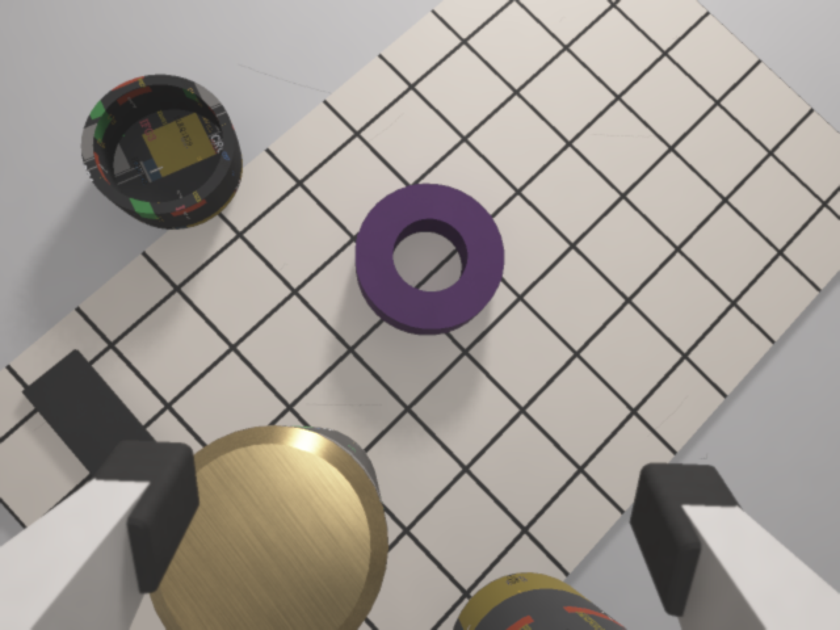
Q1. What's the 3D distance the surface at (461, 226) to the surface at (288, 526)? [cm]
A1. 16.7

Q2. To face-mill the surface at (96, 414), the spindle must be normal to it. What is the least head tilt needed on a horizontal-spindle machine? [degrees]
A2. 90

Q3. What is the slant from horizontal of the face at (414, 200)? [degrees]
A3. 0

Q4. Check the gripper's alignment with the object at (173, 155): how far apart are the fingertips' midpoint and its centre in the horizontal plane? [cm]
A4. 15.7

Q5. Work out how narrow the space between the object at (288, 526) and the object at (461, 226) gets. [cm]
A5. 5.1

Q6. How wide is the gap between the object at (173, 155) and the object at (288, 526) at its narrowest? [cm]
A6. 10.0

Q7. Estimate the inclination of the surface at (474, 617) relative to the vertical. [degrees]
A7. 0

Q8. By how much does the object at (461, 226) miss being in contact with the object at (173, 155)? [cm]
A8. 5.9

